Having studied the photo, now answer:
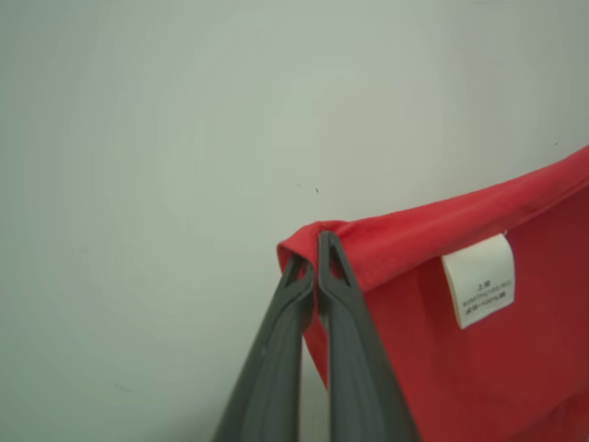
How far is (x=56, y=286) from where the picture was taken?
0.413m

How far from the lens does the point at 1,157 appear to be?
382mm

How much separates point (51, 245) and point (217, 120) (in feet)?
0.945

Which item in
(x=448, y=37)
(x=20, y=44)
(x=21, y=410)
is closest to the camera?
(x=20, y=44)

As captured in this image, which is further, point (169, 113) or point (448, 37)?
point (448, 37)

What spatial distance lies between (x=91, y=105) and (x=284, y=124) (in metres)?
0.264

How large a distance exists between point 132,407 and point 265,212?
38.0 cm

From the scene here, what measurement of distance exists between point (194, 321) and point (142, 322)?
0.248 feet

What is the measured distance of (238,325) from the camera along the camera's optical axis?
1.624 feet

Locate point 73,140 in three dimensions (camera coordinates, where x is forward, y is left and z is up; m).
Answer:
(0.402, 0.295, 0.108)

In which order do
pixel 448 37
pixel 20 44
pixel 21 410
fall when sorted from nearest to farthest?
pixel 20 44 → pixel 21 410 → pixel 448 37

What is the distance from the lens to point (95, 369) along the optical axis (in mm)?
439

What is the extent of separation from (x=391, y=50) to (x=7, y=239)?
63.1 cm

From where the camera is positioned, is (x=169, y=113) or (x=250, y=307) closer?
(x=169, y=113)

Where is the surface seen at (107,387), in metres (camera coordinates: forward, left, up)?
(0.447, 0.290, -0.257)

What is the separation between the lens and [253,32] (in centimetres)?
43.4

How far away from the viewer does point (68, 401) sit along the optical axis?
1.418 ft

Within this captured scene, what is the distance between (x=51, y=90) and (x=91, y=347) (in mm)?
359

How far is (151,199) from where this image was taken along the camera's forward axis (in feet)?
1.435

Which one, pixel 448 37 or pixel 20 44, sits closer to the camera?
pixel 20 44

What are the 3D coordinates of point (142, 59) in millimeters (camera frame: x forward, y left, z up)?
(407, 205, 218)

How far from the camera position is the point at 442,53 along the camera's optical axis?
1.666ft

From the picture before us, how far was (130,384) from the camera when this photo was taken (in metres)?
0.456
